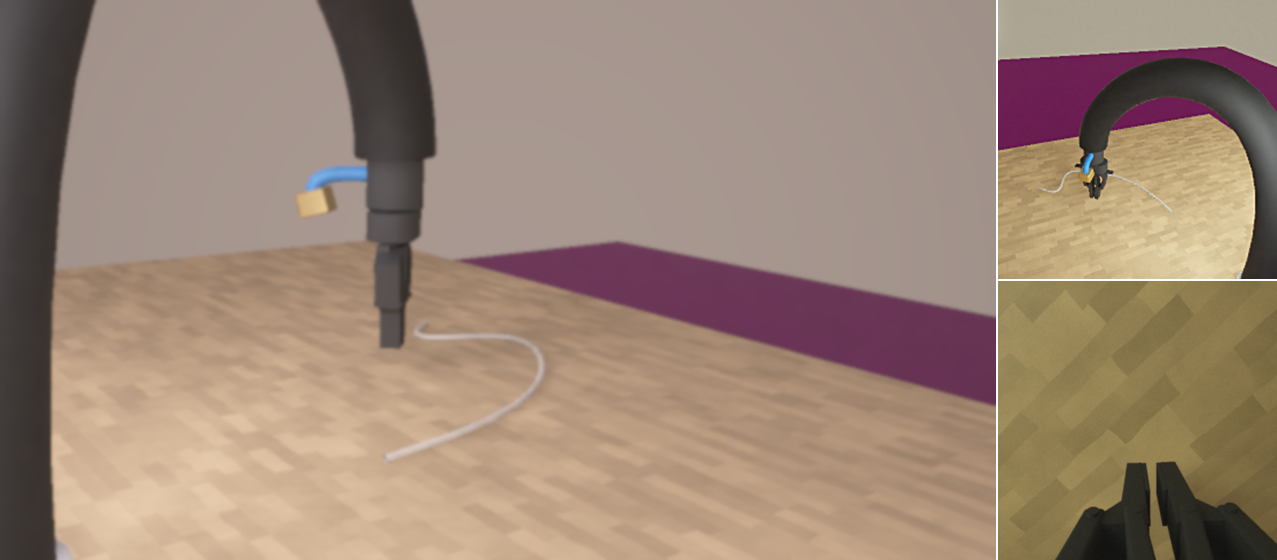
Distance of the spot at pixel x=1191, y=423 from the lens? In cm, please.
Around 15.4 cm.
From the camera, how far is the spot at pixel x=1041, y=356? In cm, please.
Around 14.3 cm.
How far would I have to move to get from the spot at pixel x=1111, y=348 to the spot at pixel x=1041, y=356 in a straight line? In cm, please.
Around 4.2 cm.
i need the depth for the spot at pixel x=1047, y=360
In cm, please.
Around 14.3 cm.
